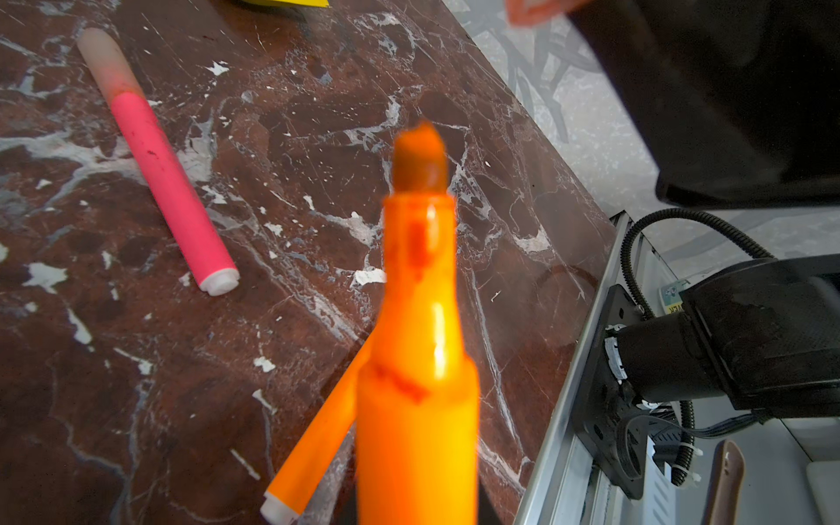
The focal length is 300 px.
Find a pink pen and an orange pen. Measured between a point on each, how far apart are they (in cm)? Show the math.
Pink pen: pixel (211, 265), depth ≈ 12.7 cm
Orange pen: pixel (290, 491), depth ≈ 10.9 cm
Difference in the image plane ≈ 8.8 cm
Depth difference = 12.7 − 10.9 = 1.8 cm
Distance = √(difference in the image plane² + depth difference²) = √(8.8² + 1.8²) = 9.0 cm
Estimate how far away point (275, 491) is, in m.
0.108
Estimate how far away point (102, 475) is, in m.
0.097
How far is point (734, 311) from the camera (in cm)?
19.0
